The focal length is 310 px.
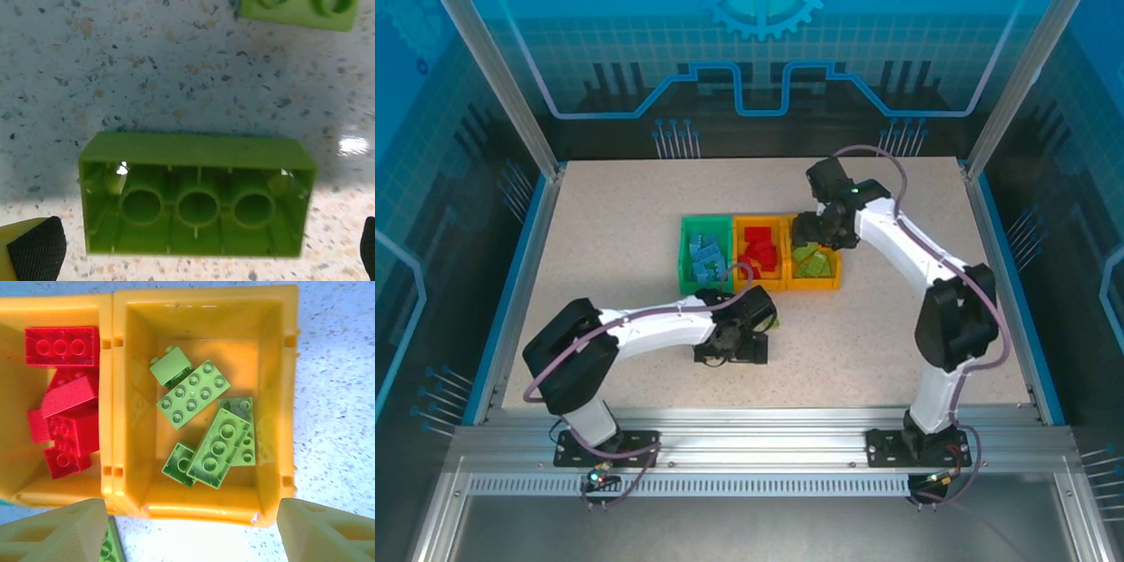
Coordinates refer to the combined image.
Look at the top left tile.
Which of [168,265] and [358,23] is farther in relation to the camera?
[168,265]

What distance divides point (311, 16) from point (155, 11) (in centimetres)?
4.4

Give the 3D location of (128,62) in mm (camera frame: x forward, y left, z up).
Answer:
(95, 18, 24)

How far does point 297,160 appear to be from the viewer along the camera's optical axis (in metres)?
0.087

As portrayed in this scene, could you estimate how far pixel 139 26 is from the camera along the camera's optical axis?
0.091m

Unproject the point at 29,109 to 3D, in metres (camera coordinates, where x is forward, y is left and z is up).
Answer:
(0.102, 0.050, 0.010)

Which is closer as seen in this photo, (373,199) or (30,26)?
(30,26)

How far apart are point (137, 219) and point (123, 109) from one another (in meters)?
0.034

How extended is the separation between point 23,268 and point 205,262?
67mm

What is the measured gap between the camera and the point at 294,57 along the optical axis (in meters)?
0.093

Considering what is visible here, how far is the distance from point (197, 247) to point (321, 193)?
0.050 meters

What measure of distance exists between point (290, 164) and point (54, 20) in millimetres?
79

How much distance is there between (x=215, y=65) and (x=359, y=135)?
55mm

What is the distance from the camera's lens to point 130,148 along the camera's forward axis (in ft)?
0.302

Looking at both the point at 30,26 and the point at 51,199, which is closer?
the point at 30,26

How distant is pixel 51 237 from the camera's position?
0.093 meters

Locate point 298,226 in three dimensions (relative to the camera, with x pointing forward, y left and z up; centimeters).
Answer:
(9.2, -3.3, -2.6)

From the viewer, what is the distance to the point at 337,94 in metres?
0.097

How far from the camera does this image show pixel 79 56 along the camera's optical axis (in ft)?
0.312

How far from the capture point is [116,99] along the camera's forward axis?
100 mm

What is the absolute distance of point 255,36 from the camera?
0.299ft
